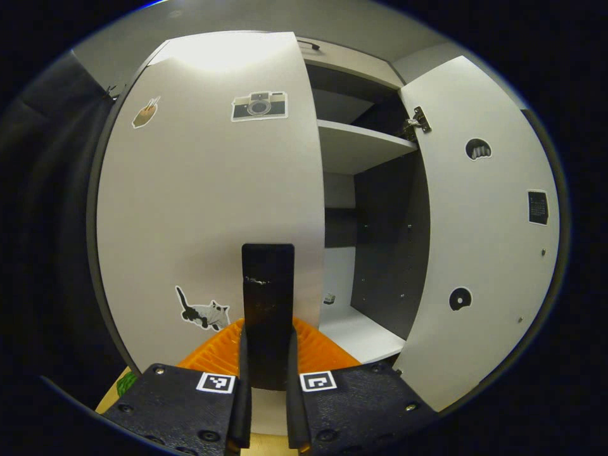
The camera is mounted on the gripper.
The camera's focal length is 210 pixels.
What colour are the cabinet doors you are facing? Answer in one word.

White

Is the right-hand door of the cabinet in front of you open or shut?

Wide open

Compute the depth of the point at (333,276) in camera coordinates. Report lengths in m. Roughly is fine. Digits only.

0.57

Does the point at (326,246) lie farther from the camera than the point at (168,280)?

Yes.

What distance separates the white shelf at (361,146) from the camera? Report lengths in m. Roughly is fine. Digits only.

0.33

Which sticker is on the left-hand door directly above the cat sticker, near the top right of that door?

A camera sticker is there.

